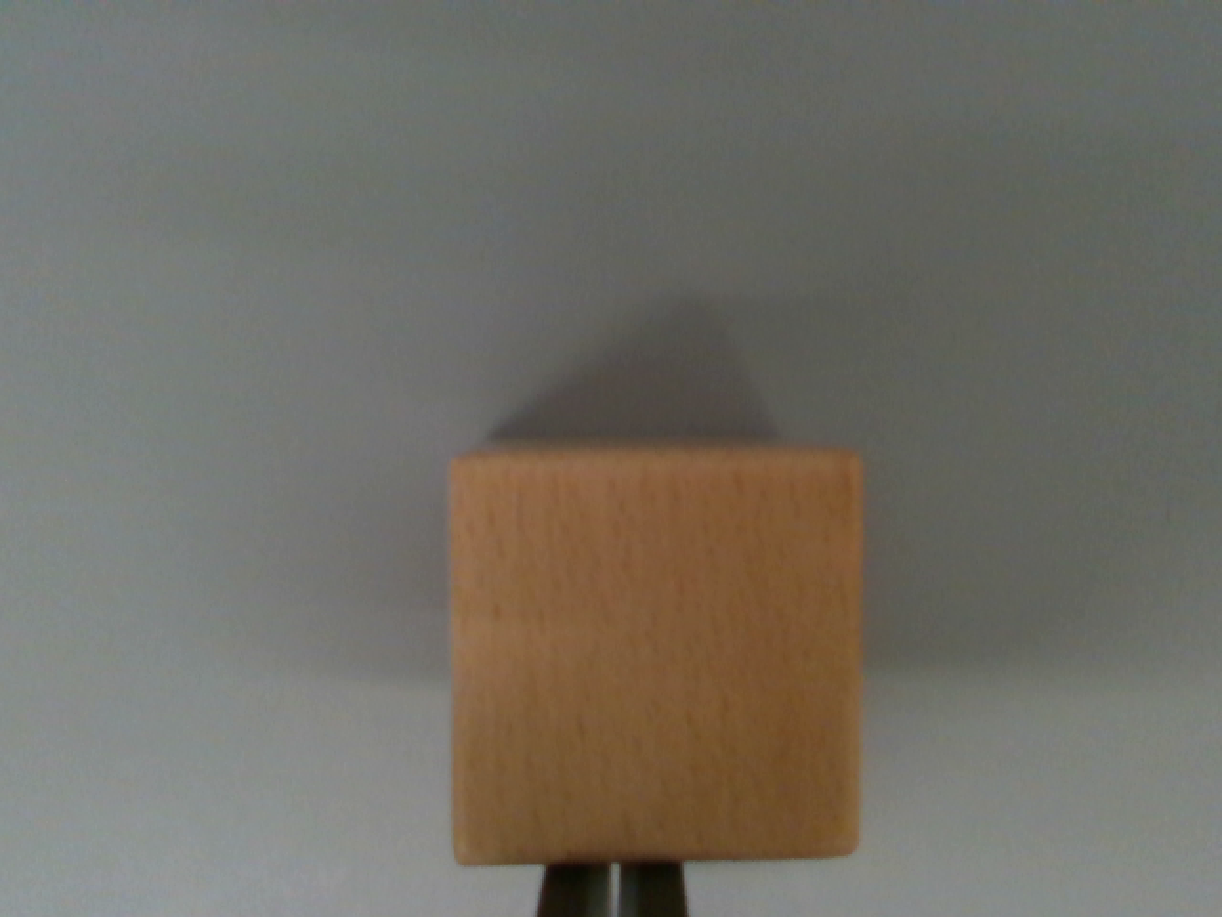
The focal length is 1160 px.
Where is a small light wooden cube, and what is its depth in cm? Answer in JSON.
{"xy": [655, 600], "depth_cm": 11.7}
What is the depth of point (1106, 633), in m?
0.167
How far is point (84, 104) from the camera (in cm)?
15.3
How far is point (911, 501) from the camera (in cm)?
16.4
